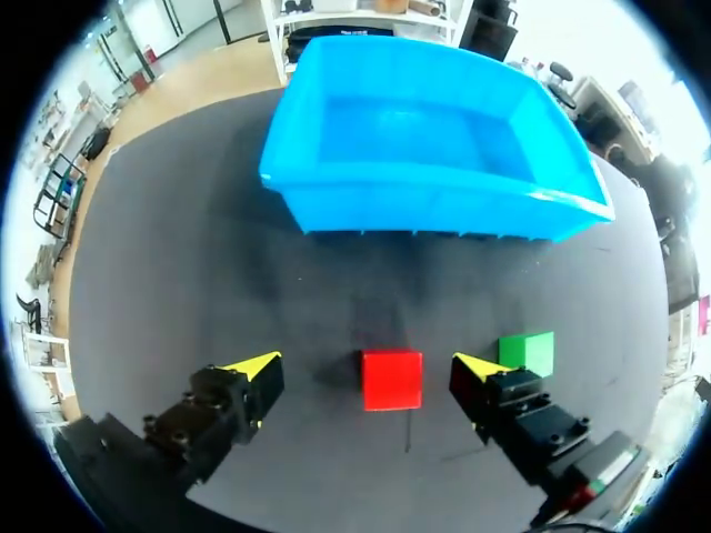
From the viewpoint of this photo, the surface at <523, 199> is 89mm away.
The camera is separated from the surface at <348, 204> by 113mm.
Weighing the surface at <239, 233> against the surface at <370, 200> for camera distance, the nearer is the surface at <370, 200>.
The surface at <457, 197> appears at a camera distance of 102mm.
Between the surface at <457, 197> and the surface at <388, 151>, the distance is 91mm.
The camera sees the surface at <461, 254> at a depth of 151mm.
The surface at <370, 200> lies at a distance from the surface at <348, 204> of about 12mm.
